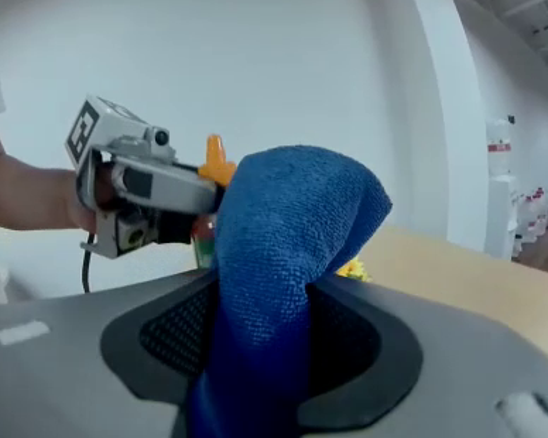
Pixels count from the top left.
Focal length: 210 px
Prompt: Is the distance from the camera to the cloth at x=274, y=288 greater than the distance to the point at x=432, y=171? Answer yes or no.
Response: No

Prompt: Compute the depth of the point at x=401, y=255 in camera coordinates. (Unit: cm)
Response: Somewhere near 74.1 centimeters.

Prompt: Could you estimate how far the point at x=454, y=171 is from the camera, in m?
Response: 0.935 meters from the camera.

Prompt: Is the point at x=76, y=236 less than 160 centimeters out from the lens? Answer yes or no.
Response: Yes

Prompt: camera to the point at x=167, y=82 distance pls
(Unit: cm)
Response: The depth is 75.4 centimeters.

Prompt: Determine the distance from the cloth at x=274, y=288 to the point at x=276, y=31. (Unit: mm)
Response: My estimate is 1178 millimeters.

